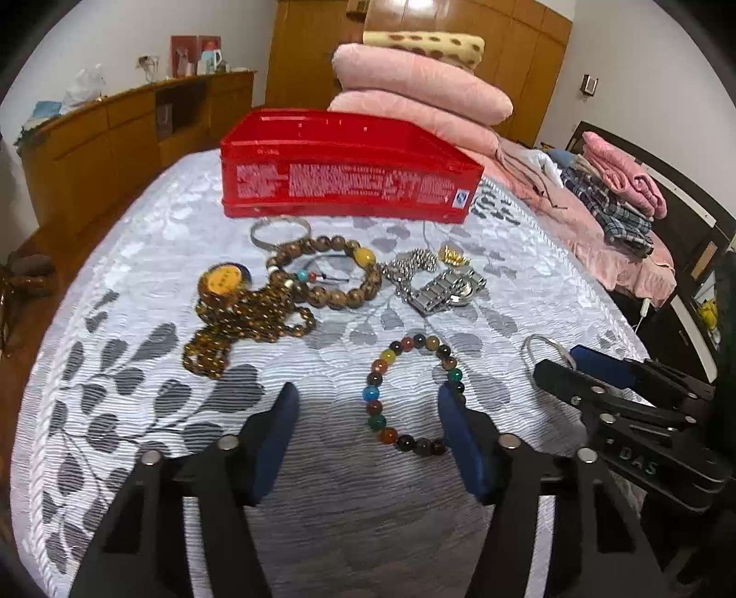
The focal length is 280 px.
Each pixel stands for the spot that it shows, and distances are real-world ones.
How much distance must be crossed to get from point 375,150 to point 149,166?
176.2 centimetres

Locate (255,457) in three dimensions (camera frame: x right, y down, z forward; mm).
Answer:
(-31, 39, 65)

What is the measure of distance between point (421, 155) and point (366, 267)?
0.378 feet

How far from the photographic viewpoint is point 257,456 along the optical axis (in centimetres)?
6.6

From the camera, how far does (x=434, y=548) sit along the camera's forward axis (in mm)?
85

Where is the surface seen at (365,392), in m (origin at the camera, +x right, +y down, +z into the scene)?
(-0.001, 0.037, 0.129)

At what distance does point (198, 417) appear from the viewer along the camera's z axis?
0.346 ft

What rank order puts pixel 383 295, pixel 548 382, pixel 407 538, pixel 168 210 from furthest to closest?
1. pixel 168 210
2. pixel 383 295
3. pixel 548 382
4. pixel 407 538

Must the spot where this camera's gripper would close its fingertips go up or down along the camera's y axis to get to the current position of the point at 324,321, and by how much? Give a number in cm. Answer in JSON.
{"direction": "up", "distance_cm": 3.0}

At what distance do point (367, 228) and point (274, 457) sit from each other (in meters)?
0.201

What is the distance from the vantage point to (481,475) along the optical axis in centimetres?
6.2

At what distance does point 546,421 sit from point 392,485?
3.98 inches

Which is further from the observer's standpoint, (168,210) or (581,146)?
(581,146)

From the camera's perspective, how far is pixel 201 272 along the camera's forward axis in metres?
0.166

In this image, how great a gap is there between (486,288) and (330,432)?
0.532 feet

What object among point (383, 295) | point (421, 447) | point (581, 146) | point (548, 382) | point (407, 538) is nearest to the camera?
point (407, 538)

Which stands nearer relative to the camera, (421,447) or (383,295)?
(421,447)

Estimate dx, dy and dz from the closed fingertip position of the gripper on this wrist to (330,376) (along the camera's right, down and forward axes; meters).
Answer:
(-0.018, -0.004, 0.005)

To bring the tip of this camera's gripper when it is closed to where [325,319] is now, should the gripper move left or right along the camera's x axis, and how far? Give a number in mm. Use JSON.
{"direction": "left", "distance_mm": 24}

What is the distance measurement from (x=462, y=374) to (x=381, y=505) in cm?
8.5

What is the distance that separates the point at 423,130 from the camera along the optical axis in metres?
0.337

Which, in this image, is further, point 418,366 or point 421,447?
point 418,366

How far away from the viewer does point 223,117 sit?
1.667 meters

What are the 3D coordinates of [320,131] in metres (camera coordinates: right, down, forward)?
(-0.072, -0.272, 0.356)

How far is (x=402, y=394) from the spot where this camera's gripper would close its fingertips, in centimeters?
1.9

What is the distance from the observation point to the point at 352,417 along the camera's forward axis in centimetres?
12.3

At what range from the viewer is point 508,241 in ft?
0.918
